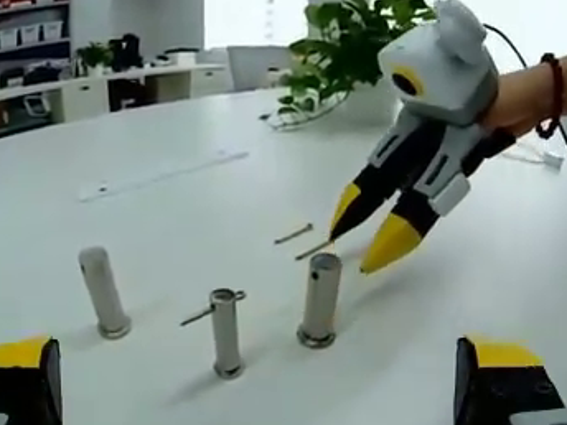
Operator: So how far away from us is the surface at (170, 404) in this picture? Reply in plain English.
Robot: I'd estimate 173 millimetres.
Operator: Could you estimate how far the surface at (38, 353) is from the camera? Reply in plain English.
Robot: The depth is 75 millimetres.
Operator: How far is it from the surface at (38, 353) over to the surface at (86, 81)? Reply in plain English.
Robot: Just about 3031 millimetres.
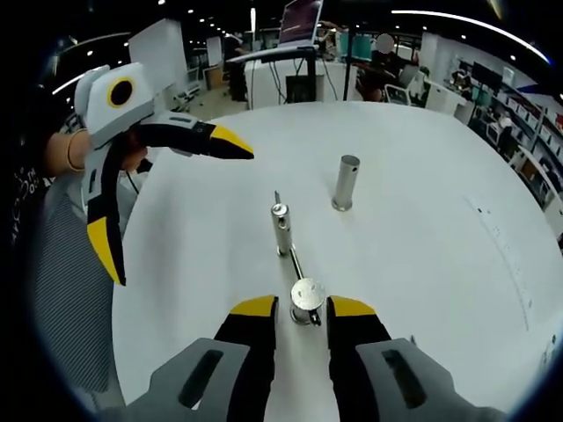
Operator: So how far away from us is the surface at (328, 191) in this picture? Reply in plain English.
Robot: I'd estimate 237 millimetres.
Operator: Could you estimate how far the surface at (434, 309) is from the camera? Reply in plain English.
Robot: The depth is 129 millimetres.
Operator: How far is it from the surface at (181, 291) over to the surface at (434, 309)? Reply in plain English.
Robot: Just about 261 millimetres.
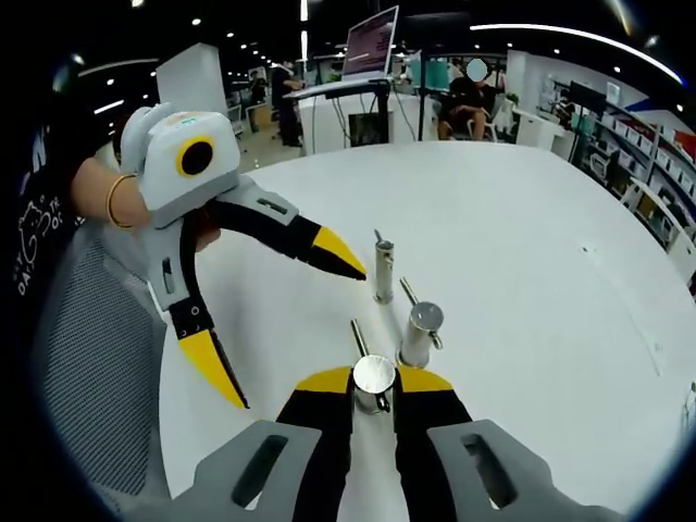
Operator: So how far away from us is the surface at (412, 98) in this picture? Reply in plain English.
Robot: I'd estimate 1536 millimetres.
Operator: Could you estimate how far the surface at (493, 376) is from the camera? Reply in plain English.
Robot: The depth is 146 millimetres.
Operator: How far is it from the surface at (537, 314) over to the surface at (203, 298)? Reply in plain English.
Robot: Just about 359 millimetres.
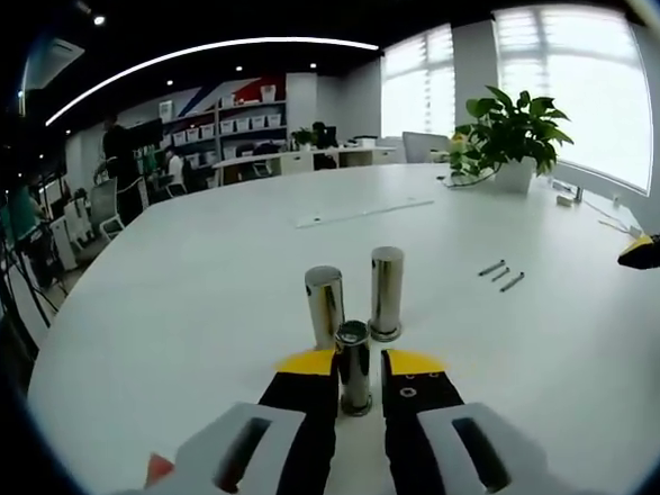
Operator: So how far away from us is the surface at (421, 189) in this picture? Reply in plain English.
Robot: I'd estimate 572 millimetres.
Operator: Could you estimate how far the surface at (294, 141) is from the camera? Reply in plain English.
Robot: The depth is 3319 millimetres.
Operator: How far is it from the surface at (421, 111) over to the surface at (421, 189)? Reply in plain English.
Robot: Just about 3478 millimetres.
